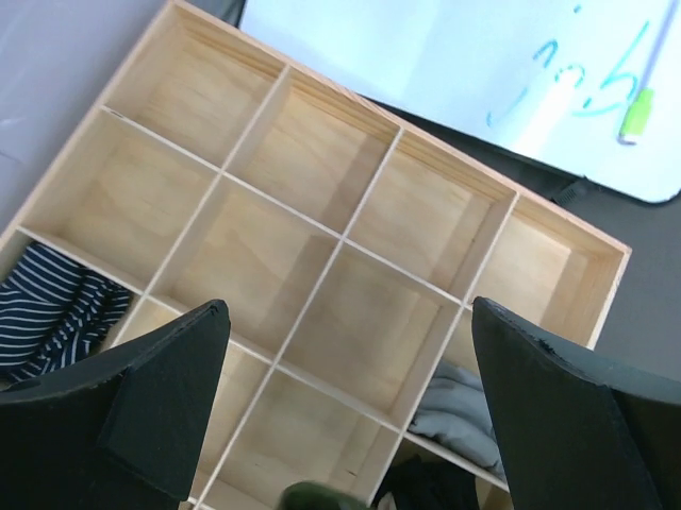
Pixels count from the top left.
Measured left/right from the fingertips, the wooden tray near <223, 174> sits 9.9cm to the left.
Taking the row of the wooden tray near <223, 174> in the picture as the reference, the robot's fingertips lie below it.
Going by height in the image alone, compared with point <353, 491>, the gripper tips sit higher.
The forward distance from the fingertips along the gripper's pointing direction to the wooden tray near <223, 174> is 17.8cm.
